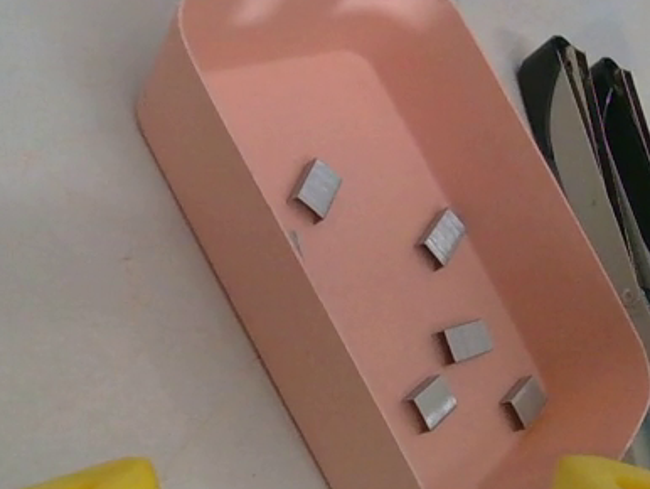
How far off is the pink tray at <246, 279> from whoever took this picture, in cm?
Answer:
About 18.0 cm.
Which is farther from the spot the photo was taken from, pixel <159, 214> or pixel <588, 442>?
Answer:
Pixel <588, 442> lies farther out.
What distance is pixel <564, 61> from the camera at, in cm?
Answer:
The depth is 33.3 cm.
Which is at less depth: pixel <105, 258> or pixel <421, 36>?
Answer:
It's pixel <105, 258>.
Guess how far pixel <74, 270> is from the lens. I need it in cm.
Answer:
17.0 cm, roughly.
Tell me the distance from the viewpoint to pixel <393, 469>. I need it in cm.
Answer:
16.0 cm or so.
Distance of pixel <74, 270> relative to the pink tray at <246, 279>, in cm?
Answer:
4.4 cm
